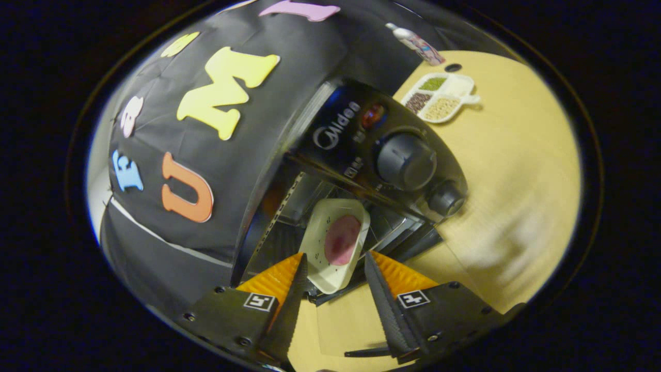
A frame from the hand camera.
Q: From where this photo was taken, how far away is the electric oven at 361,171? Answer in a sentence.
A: It's roughly 0.098 meters from the lens.
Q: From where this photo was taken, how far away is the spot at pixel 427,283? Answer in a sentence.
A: It's roughly 0.075 meters from the lens.
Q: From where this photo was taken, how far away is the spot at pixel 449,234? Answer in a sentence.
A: It's roughly 0.160 meters from the lens.
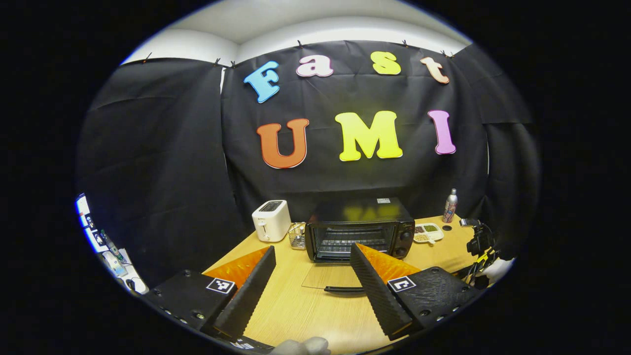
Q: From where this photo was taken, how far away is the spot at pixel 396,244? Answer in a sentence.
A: It's roughly 0.375 meters from the lens.
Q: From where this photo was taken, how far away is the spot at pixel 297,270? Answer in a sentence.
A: It's roughly 0.439 meters from the lens.
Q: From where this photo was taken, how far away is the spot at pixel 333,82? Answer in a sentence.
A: It's roughly 0.697 meters from the lens.
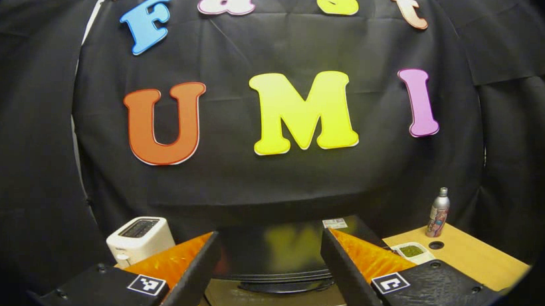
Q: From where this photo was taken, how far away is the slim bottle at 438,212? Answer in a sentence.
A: It's roughly 0.443 meters from the lens.
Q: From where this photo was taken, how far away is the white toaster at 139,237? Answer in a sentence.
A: It's roughly 0.381 meters from the lens.
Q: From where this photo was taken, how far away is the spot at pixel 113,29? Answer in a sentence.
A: It's roughly 0.538 meters from the lens.
